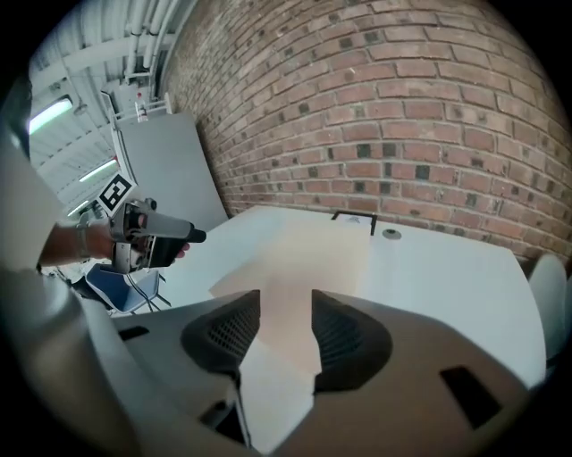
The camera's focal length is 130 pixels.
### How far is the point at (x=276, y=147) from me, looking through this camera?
approximately 54.3 cm

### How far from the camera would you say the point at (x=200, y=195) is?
approximately 88.1 cm

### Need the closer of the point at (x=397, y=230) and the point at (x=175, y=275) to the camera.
the point at (x=397, y=230)

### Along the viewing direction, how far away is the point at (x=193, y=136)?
approximately 73.3 cm

